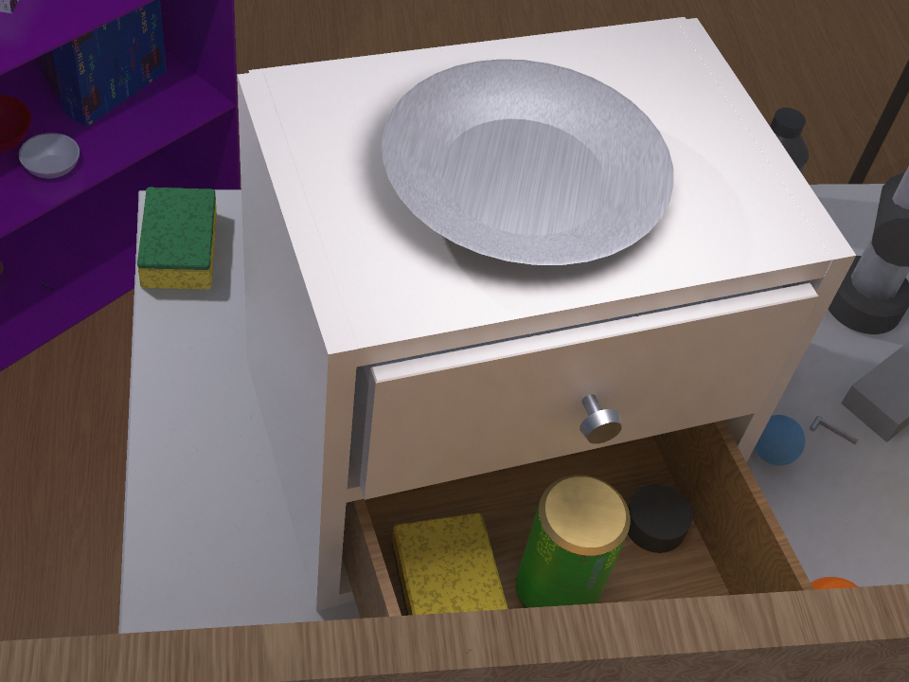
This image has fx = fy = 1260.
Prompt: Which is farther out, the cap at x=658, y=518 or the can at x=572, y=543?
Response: cap

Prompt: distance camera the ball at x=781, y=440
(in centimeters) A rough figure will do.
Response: 108

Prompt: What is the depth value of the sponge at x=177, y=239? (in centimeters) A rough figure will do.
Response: 115

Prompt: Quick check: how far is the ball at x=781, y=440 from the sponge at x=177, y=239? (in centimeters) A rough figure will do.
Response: 57

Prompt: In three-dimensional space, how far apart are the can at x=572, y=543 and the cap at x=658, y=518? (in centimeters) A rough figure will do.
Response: 16

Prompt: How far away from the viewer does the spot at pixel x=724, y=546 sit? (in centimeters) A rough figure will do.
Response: 100

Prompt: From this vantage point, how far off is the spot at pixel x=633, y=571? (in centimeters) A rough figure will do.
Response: 101

